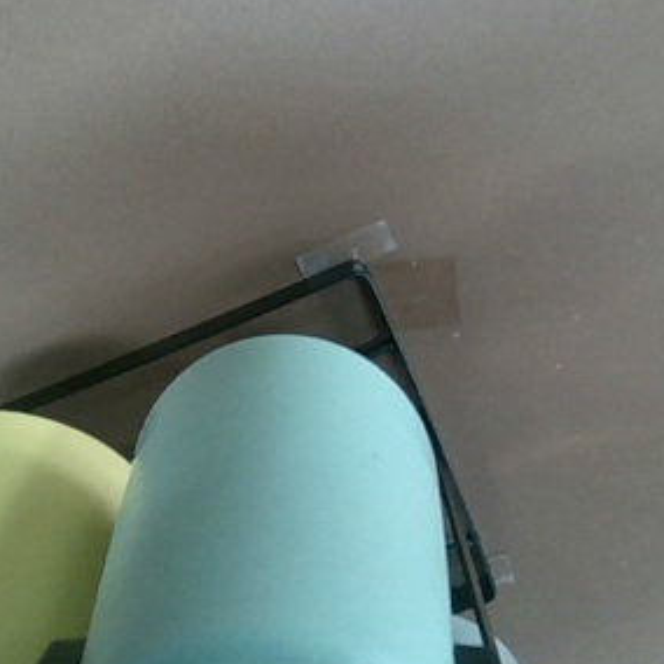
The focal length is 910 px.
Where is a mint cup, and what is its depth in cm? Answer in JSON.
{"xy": [265, 637], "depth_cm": 12.5}
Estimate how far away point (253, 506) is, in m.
0.148
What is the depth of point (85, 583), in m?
0.189
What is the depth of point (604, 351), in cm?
29.9
